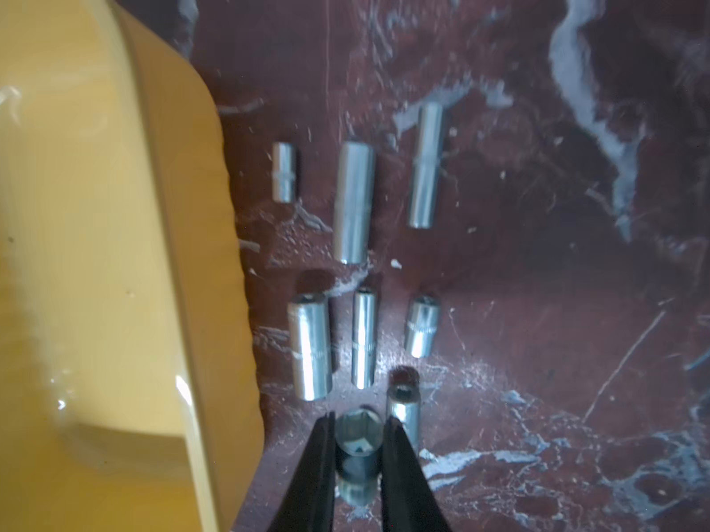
> For this image, is the camera closer to the point at (x=500, y=493) or not, when compared with the upright socket @ (x=358, y=437)? (yes/no)
No
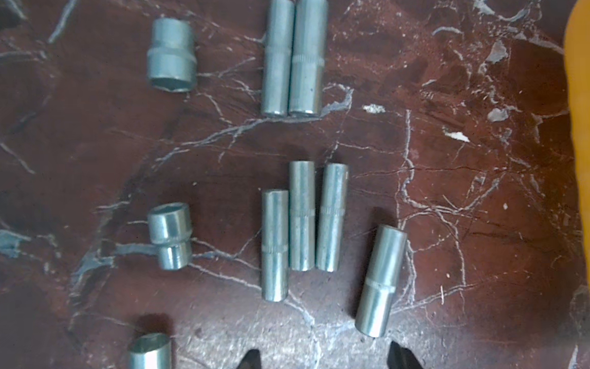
> For this image, is the camera closer to the point at (x=458, y=363) or not, when compared with the point at (x=128, y=123)? (yes/no)
No
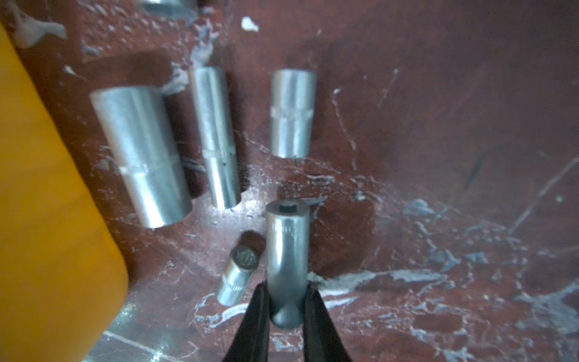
> For this image, is the camera closer to the point at (x=463, y=324) or not, when compared with the point at (x=138, y=153)? (yes/no)
No
